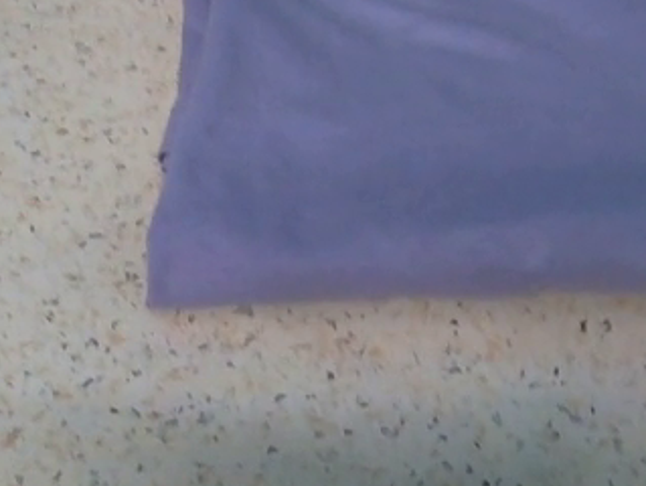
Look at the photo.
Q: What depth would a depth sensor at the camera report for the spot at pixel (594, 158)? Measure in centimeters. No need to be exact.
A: 24
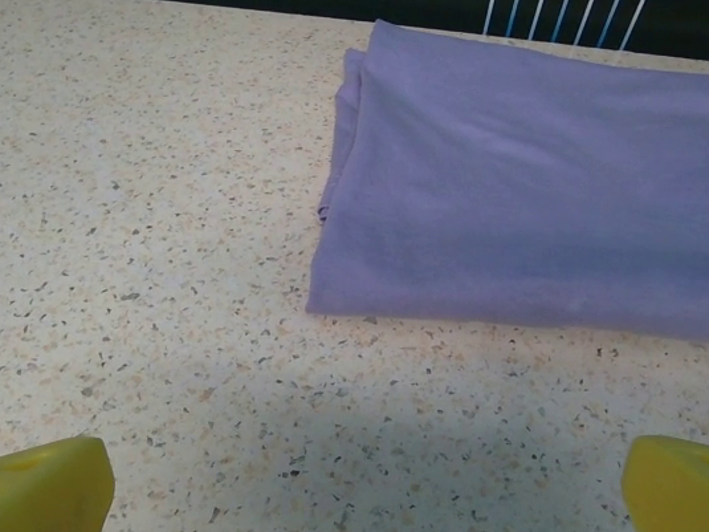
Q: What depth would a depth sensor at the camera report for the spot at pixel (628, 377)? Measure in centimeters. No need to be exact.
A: 20
